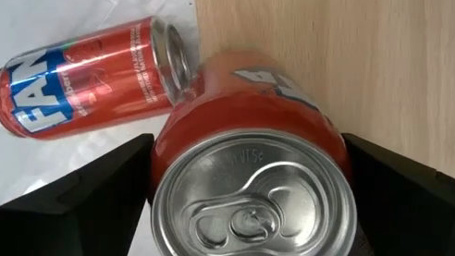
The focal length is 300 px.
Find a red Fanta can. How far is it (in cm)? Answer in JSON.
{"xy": [87, 91], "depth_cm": 17.8}
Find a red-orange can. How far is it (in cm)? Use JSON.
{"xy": [253, 137], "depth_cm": 7.7}
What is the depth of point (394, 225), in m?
0.075
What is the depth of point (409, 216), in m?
0.070
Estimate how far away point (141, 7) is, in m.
0.227
